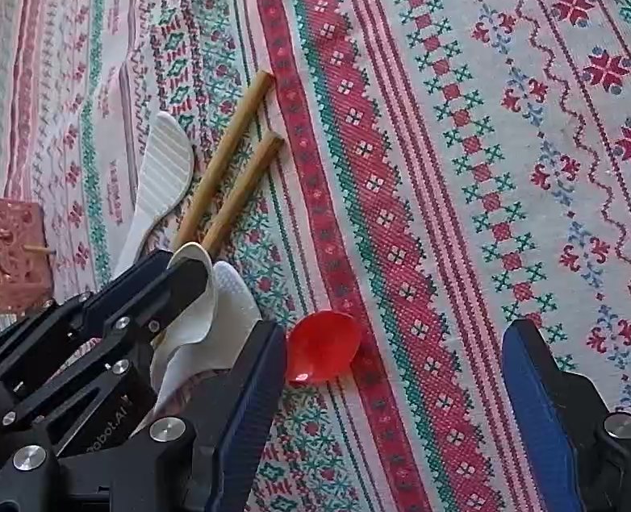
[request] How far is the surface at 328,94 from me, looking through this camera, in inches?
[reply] 8.1 inches
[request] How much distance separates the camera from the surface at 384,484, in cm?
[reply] 19.1 centimetres
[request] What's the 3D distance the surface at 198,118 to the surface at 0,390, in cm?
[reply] 16.6 centimetres
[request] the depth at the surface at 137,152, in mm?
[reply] 276 millimetres
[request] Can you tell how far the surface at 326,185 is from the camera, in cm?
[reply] 20.5 centimetres
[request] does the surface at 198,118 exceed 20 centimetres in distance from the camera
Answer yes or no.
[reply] yes
